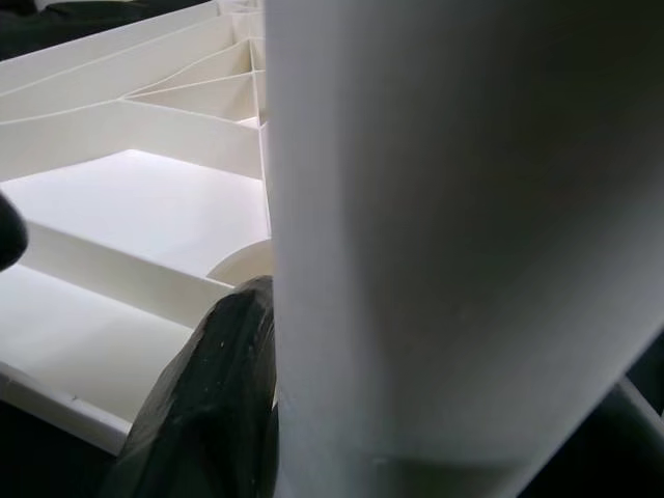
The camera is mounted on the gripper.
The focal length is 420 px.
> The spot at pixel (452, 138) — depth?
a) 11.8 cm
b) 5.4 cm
b
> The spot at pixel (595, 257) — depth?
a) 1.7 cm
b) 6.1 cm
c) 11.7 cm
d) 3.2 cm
b
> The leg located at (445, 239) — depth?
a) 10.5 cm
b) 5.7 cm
b
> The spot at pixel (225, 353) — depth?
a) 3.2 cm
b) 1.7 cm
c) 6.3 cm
c
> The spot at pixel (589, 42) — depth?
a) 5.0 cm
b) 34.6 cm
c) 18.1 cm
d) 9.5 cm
a
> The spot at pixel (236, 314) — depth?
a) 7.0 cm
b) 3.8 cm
a
